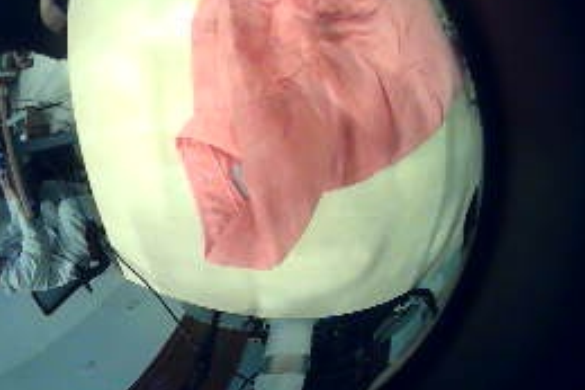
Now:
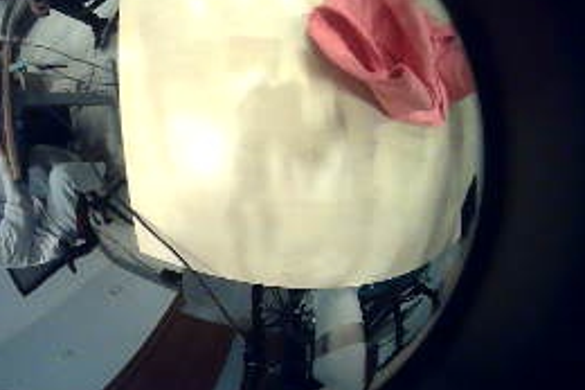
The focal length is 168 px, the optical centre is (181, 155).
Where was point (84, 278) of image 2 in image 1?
[101, 296]
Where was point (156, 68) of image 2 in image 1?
[103, 154]
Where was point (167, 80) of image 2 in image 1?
[111, 164]
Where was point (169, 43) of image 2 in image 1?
[107, 135]
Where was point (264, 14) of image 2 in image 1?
[165, 106]
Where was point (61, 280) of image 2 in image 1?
[80, 299]
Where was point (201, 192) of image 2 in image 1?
[150, 245]
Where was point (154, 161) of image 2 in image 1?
[117, 220]
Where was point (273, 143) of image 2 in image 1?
[187, 217]
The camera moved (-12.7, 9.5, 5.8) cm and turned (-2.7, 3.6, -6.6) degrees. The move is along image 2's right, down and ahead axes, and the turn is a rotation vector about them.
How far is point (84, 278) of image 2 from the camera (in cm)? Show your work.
Same point in image 1: (101, 296)
Lens distortion: too large to triangulate
Estimated depth ≈ 136.4 cm
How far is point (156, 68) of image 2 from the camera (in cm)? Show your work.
Same point in image 1: (103, 154)
Lens distortion: too large to triangulate
Estimated depth ≈ 23.1 cm
